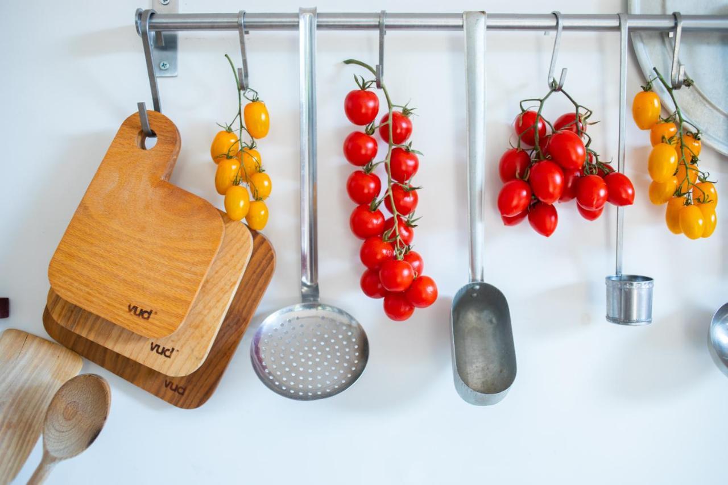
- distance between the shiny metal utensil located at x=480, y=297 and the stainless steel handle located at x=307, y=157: 0.210 metres
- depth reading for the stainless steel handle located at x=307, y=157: 0.582 metres
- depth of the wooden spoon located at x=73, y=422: 0.565 metres
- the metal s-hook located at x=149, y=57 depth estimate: 0.585 metres
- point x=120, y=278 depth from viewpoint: 0.558 metres
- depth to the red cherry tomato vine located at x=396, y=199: 0.562 metres
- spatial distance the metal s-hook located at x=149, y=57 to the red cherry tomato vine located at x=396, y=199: 0.266 metres
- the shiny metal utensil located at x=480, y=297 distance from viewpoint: 0.599 metres
